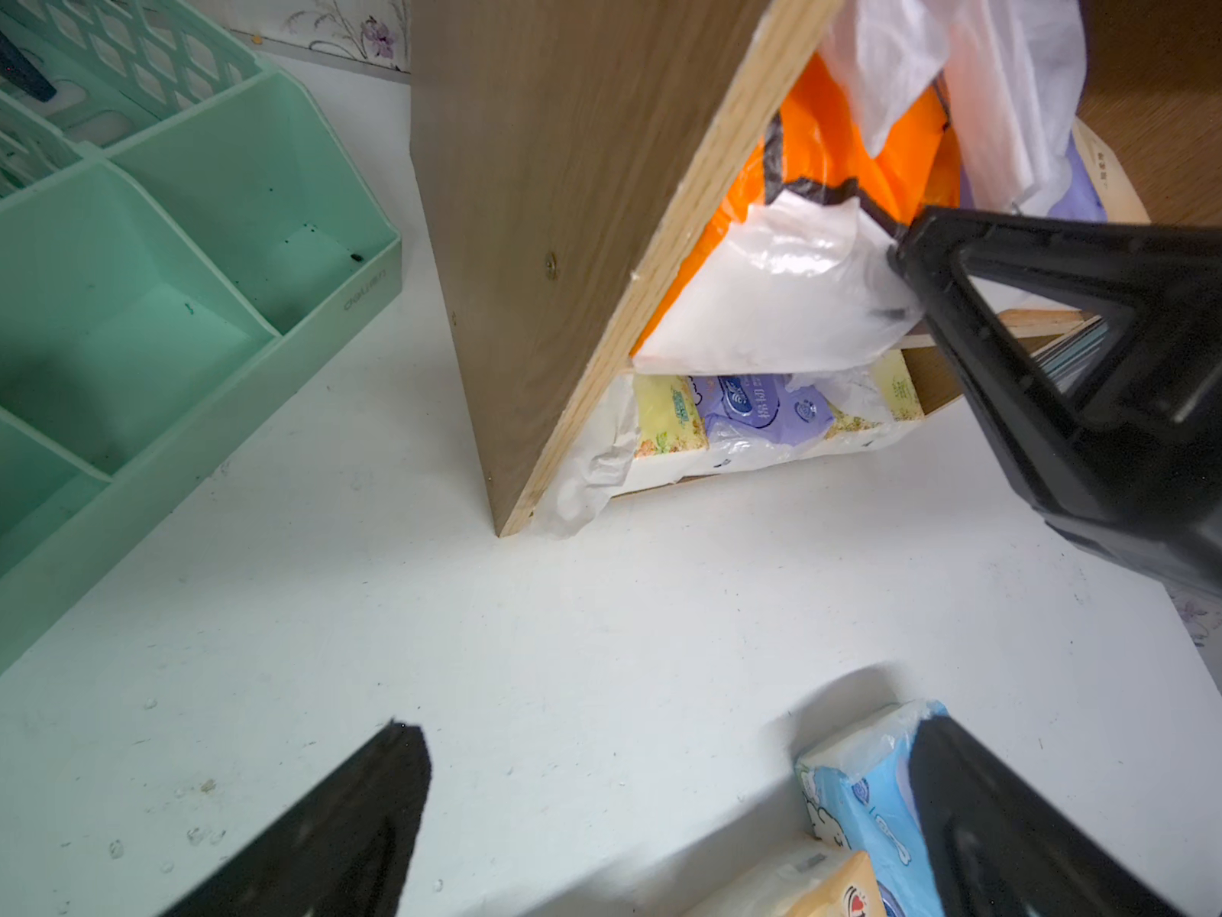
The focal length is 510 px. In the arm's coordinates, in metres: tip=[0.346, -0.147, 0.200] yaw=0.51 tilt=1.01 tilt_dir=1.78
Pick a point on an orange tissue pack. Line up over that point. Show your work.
Orange tissue pack: at (822, 150)
Spot straight below the gripper: (504, 736)
Offset right in the picture: about 0.024 m
Offset up in the picture: about 0.125 m
Picture right, in the arm's axes = (cos(yaw), sin(yaw)) = (cos(0.51), sin(0.51)) = (0.873, 0.488)
Picture up, in the arm's axes = (-sin(yaw), cos(yaw)) = (-0.488, 0.873)
Move = offset right * picture right + offset up * picture up = 0.024 * (0.873, 0.488) + 0.125 * (-0.488, 0.873) = (-0.040, 0.121) m
Goal = tip + move = (0.346, -0.147) + (-0.040, 0.121) = (0.306, -0.026) m
Distance to move = sqrt((-0.040)^2 + 0.121^2) = 0.127 m
Lined up to begin with (within 0.02 m)? 0.127 >= 0.02, so no
